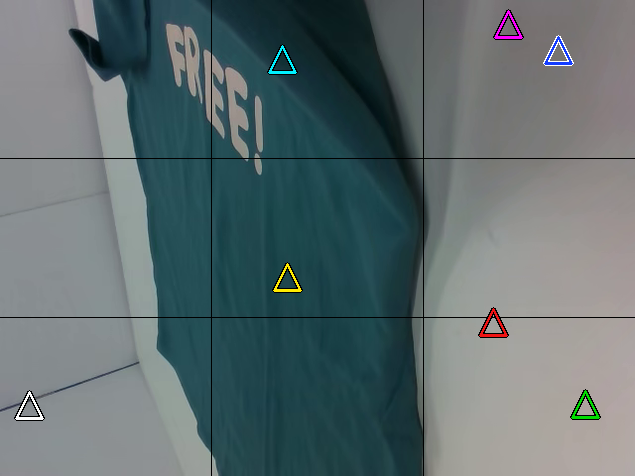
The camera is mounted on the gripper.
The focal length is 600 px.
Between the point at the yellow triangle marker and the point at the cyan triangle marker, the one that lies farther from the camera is the point at the yellow triangle marker.
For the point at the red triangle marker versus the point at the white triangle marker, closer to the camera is the point at the red triangle marker.
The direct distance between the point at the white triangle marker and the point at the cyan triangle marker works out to 1.090 m.
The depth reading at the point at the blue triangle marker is 0.158 m.
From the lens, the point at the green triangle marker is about 0.180 m away.
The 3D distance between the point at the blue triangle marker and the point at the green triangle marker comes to 0.102 m.
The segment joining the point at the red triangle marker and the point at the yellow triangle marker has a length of 0.178 m.
